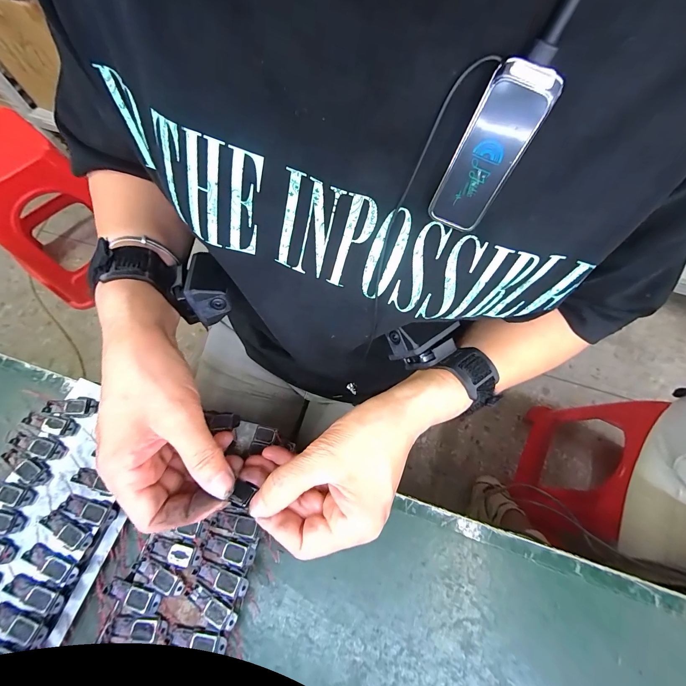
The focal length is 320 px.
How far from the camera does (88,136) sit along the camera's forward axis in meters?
0.254

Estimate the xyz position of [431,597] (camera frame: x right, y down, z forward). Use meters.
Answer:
(0.067, 0.193, 0.243)

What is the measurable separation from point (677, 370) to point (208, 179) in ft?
4.717

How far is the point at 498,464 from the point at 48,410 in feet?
3.372

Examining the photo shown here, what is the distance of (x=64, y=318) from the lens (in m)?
1.081

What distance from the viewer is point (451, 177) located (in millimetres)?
151

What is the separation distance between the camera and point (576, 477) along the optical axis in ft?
3.010

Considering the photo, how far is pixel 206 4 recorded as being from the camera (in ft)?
0.440

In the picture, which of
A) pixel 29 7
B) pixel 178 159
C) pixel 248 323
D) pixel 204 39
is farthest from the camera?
pixel 29 7

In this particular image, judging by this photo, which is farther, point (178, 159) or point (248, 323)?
point (248, 323)

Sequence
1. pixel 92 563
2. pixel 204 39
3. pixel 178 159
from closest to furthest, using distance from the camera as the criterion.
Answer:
pixel 204 39, pixel 178 159, pixel 92 563

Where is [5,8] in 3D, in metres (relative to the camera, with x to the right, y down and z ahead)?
(-0.864, -0.857, 0.822)

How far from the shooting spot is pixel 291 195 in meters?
0.185

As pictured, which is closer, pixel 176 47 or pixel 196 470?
pixel 176 47

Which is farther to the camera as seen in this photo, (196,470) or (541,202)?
(196,470)

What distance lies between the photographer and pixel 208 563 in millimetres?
231

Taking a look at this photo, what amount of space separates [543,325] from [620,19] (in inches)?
7.76

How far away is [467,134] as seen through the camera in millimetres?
139

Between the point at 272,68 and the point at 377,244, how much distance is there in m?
0.096

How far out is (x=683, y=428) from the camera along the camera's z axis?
18.77 inches

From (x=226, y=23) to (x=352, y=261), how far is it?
12.1cm

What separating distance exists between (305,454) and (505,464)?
0.931m

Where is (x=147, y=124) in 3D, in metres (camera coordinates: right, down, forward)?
(-0.110, -0.122, 0.180)
